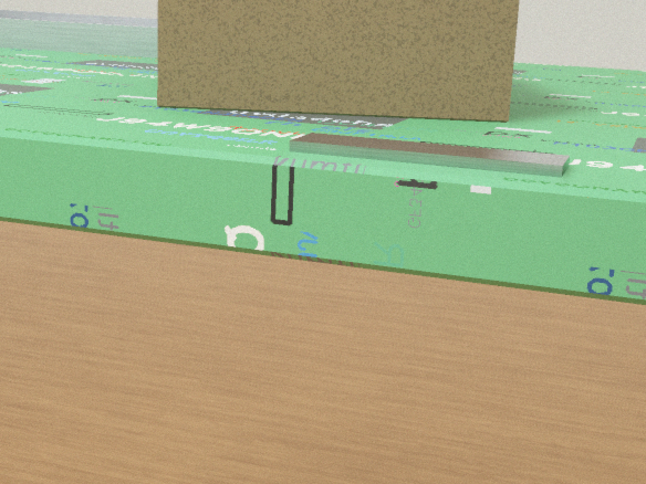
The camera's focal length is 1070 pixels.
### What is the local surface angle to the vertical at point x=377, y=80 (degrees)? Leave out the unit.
0

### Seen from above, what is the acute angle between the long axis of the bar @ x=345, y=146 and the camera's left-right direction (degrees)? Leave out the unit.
18

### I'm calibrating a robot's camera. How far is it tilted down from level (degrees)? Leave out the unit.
13

